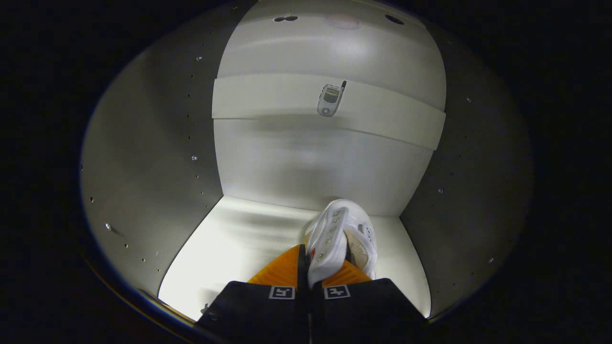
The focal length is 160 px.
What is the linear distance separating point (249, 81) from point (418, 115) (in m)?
0.231

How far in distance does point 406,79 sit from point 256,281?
0.285 metres

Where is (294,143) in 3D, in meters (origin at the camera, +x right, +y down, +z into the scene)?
(-0.020, -0.053, 0.199)

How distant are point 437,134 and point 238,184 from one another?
0.331 metres

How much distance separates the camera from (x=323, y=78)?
5.95 inches

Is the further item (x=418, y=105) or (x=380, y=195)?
(x=380, y=195)

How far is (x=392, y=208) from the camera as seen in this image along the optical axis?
0.250m

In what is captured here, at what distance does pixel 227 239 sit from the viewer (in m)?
0.179

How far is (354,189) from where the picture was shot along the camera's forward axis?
0.764 feet

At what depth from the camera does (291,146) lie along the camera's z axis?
0.665ft

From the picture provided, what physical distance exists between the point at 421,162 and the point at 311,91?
0.195 m

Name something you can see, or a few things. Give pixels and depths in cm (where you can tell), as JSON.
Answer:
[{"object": "flip phone", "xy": [330, 99], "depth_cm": 16.5}, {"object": "shelf", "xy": [267, 98], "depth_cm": 16.8}, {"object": "white shoe", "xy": [340, 239]}, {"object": "cabinet", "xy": [153, 157]}]

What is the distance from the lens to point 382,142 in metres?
0.188

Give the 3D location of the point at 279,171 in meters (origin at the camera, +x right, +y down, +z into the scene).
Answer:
(-0.044, -0.011, 0.225)

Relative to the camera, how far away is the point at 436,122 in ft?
0.515

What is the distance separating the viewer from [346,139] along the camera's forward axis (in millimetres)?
191

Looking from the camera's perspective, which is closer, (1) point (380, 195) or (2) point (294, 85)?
(2) point (294, 85)
